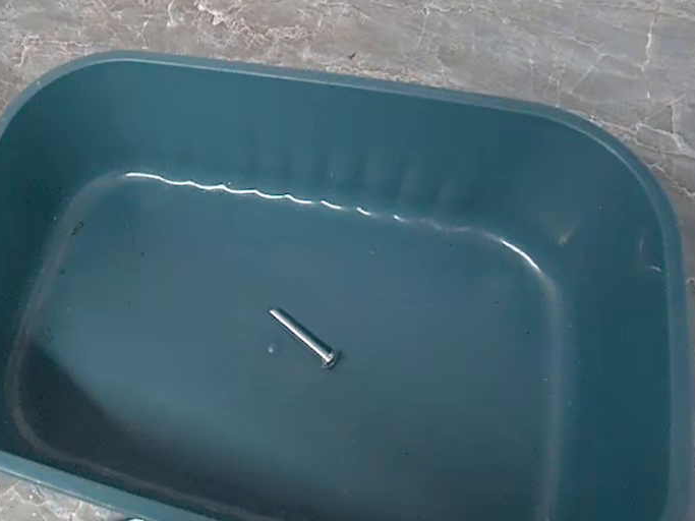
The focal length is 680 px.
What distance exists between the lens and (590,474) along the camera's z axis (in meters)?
0.263

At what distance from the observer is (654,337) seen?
0.805 feet

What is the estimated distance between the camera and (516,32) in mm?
388

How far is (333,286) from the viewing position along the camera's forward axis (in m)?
0.307

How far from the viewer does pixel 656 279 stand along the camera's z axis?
0.251 metres

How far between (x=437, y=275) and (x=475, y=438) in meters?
0.067

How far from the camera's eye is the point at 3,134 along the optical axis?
0.249 m

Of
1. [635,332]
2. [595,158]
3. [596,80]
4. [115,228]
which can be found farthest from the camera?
[596,80]

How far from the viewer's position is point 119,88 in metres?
0.283

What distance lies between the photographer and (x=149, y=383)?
0.276 m

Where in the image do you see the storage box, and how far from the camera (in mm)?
[572,284], 304 mm

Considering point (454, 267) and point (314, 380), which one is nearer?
point (314, 380)

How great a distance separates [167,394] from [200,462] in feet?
0.100

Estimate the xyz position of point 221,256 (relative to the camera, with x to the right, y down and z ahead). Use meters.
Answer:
(-0.059, -0.002, 0.309)

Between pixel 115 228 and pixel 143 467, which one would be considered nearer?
pixel 143 467

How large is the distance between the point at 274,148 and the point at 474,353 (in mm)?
116

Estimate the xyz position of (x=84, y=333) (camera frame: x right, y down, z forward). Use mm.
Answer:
(-115, 30, 283)

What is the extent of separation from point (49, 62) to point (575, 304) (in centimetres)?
28.2
